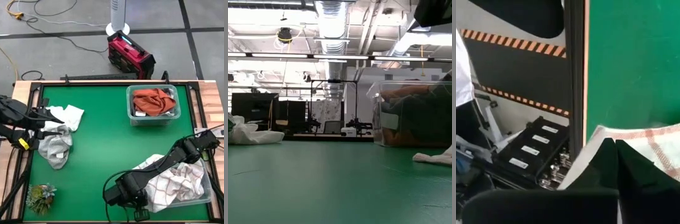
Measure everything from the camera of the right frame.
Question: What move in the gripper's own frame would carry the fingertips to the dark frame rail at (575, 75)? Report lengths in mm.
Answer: Left 33 millimeters, up 15 millimeters, forward 134 millimeters

